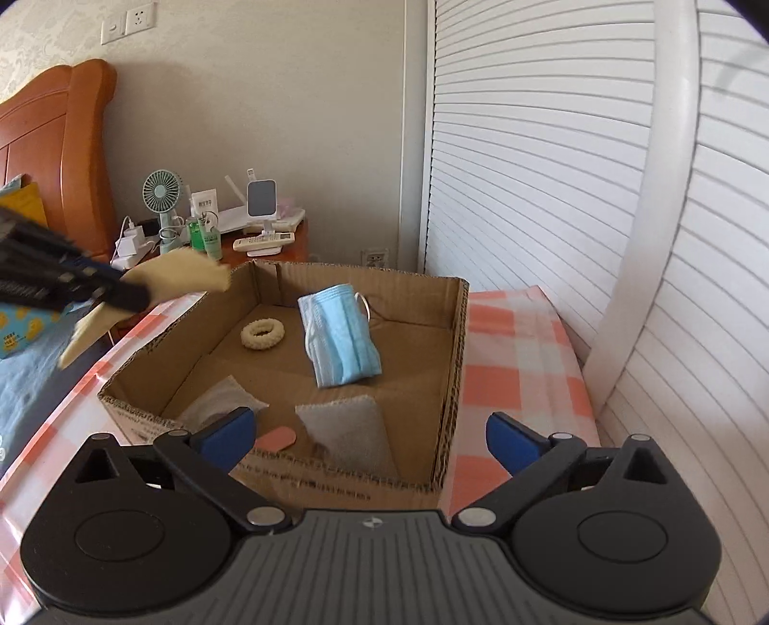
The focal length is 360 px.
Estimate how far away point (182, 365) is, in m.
0.31
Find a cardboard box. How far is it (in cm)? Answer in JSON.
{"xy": [417, 313], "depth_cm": 39.3}
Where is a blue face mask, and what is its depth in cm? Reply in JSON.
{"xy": [340, 348], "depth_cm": 30.8}
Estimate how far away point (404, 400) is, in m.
0.30
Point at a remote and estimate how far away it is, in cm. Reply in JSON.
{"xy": [276, 239], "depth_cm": 73.7}
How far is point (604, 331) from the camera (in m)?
0.31
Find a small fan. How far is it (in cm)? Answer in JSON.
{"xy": [161, 192], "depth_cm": 68.0}
